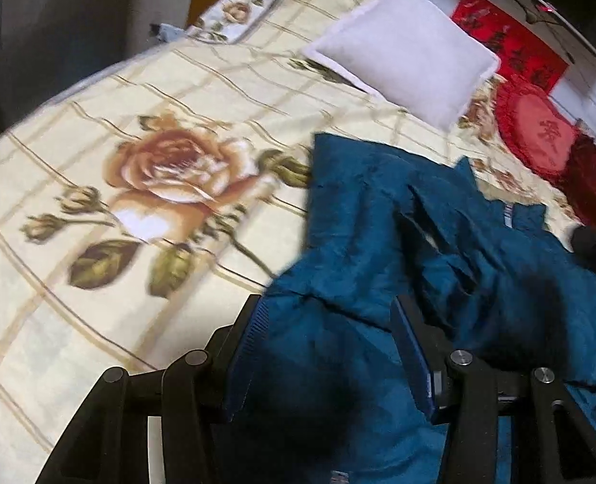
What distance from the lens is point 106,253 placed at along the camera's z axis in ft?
0.662

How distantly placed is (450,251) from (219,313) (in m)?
0.187

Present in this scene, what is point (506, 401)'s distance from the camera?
5.7 cm

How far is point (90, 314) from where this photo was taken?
0.169 m

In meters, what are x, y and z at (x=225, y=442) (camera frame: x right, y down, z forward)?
(-0.043, 0.110, 0.131)

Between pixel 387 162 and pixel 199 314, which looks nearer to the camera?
pixel 199 314

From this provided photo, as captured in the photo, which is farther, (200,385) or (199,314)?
(199,314)

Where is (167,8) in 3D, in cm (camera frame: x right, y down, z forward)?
(-61.7, -100.2, 89.9)

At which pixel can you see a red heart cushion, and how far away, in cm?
(541,134), 69.6 cm

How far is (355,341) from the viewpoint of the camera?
18.5cm

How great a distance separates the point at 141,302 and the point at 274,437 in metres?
0.127

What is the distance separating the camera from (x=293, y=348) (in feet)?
0.558

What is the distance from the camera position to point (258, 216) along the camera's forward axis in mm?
265

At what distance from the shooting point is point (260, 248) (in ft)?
0.810

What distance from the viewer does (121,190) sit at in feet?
0.793

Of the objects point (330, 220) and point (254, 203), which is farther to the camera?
point (254, 203)

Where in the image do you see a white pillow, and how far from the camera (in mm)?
(407, 53), 516 mm

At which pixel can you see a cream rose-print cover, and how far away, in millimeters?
(91, 192), 230 millimeters

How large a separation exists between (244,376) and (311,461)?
0.099m

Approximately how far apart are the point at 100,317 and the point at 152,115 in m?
0.254

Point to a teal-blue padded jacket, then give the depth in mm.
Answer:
[426, 249], 217 mm
